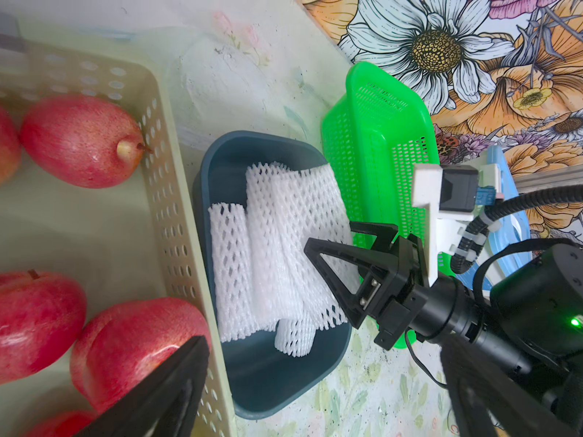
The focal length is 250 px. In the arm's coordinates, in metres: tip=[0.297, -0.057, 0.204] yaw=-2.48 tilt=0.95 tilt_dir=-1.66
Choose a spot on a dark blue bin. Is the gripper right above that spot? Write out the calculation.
Dark blue bin: at (274, 378)
Going straight down, the gripper lands at: (215, 306)
Offset right in the image ≈ 0.083 m
Offset up in the image ≈ -0.085 m
Image right, in the arm's axes = (cos(yaw), sin(yaw)) = (cos(-2.48), sin(-2.48)) = (-0.789, -0.614)
Image up, in the arm's axes = (-sin(yaw), cos(yaw)) = (0.614, -0.789)
Move = offset right × image right + offset up × image up = 0.083 × (-0.789, -0.614) + (-0.085) × (0.614, -0.789) = (-0.118, 0.016) m
Goal = tip + move = (0.297, -0.057) + (-0.118, 0.016) = (0.179, -0.041) m
Distance to move = √((-0.118)² + 0.016²) = 0.119 m
Lined up (within 0.02 m)? 0.119 ≥ 0.02, so no
